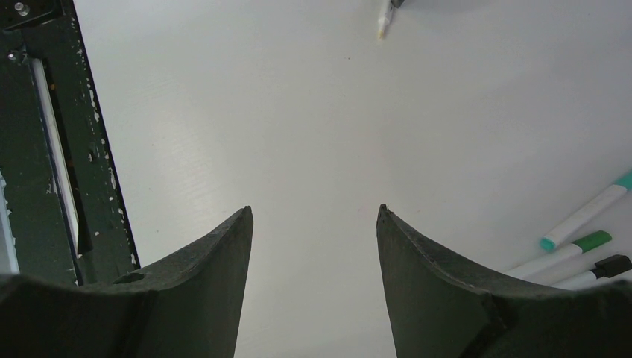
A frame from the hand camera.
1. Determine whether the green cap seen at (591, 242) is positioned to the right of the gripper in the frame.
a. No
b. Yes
b
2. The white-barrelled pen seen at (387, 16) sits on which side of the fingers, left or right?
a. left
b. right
b
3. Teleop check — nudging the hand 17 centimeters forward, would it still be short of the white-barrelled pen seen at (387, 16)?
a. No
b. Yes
b
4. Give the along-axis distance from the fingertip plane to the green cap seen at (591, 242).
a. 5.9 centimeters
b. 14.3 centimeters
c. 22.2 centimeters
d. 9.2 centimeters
a
